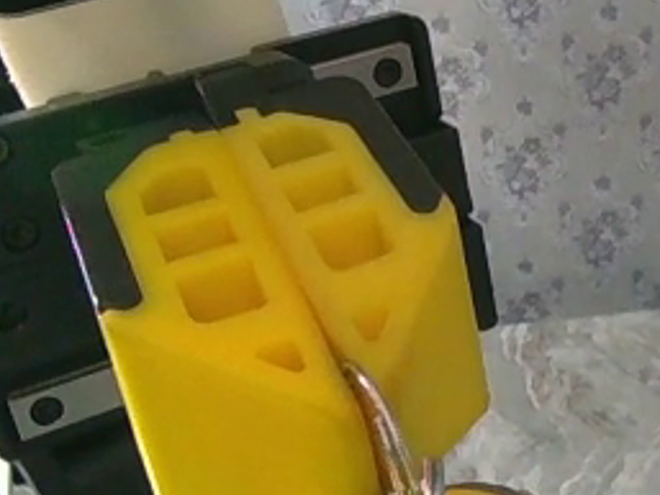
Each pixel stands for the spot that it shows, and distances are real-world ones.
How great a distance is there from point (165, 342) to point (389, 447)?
30 millimetres

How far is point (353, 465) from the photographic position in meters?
0.12

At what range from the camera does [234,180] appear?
15.2 cm

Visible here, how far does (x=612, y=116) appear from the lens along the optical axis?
2.296 feet

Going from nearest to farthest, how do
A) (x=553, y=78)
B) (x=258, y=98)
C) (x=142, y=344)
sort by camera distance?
(x=142, y=344), (x=258, y=98), (x=553, y=78)

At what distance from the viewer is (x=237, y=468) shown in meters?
0.13

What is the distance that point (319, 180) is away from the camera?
0.15m

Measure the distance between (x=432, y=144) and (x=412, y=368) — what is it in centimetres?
8.8

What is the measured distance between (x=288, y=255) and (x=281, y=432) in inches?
1.03

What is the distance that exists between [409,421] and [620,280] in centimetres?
67.7

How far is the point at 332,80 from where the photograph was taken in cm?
17.2

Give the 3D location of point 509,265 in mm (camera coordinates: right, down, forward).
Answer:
(137, 13, 755)

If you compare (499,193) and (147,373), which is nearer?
(147,373)

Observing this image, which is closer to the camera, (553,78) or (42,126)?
(42,126)

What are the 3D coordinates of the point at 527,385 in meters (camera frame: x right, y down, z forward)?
(0.128, 0.089, 0.648)

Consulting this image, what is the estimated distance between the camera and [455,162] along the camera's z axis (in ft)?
0.67

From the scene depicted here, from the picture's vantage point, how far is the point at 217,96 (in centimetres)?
17.0

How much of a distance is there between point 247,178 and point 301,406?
45 mm

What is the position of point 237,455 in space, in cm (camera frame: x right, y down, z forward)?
(-1.1, 2.5, 12.6)

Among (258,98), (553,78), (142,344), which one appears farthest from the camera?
(553,78)

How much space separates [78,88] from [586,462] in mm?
471

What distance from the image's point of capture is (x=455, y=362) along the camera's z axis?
13.4 cm
